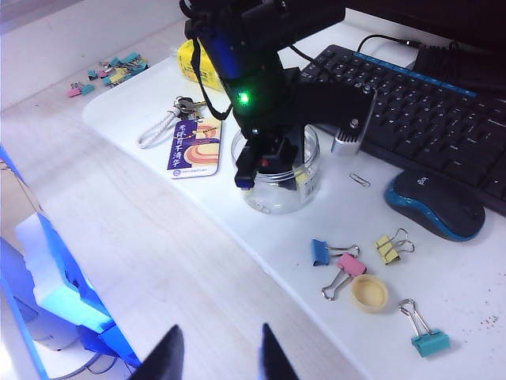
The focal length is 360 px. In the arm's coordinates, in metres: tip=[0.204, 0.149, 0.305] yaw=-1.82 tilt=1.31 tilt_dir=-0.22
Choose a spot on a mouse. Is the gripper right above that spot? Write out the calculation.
Mouse: at (432, 201)
Where the gripper would land: below the image
Error right in the image ≈ 0.159 m
Error up in the image ≈ 0.201 m
Image right, in the arm's axes = (cos(yaw), sin(yaw)) = (cos(-1.82), sin(-1.82)) = (-0.247, -0.969)
Image up, in the arm's axes = (-sin(yaw), cos(yaw)) = (0.969, -0.247)
Move = error right × image right + error up × image up = 0.159 × (-0.247, -0.969) + 0.201 × (0.969, -0.247) = (0.155, -0.204) m
Goal = tip + move = (0.204, 0.149) + (0.155, -0.204) = (0.359, -0.055) m
Length of the move = √(0.155² + (-0.204)²) = 0.256 m
Lined up (within 0.02 m)? 0.256 ≥ 0.02, so no
